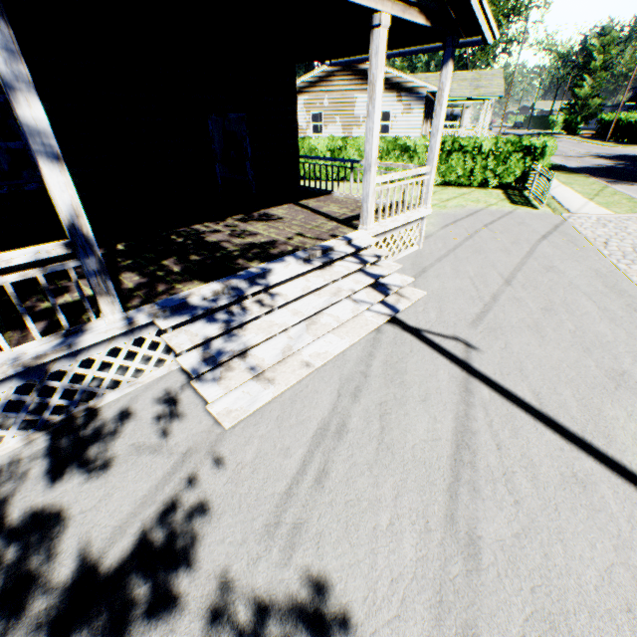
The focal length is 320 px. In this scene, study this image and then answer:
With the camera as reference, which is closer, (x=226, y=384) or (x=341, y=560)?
(x=341, y=560)

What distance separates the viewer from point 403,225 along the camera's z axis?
7949 millimetres

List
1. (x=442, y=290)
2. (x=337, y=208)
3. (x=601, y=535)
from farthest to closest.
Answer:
(x=337, y=208) → (x=442, y=290) → (x=601, y=535)

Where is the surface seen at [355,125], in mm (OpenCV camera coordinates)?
(2712, -13993, 23141)

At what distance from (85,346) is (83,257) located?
1.09 m

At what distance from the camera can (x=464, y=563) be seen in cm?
262

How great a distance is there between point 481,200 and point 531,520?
1394cm

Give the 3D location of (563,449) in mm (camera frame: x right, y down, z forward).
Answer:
(2696, 1438, 3500)

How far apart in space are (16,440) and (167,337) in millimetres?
1925

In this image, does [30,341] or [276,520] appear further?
[30,341]

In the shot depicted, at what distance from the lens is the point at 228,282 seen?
15.5 feet

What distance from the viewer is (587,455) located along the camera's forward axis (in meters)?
3.43

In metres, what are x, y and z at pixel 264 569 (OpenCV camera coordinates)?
(-0.44, 2.05, 2.60)

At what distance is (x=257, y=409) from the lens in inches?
159

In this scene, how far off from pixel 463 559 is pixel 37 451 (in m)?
4.48

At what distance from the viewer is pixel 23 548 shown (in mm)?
2756

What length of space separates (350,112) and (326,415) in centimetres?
2481

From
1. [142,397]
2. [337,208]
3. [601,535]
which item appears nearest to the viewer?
[601,535]

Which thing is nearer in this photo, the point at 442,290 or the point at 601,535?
the point at 601,535

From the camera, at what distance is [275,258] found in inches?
225

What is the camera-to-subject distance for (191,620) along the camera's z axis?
92.3 inches

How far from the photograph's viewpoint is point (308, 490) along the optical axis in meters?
3.16

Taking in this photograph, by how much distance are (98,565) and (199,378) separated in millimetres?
1894
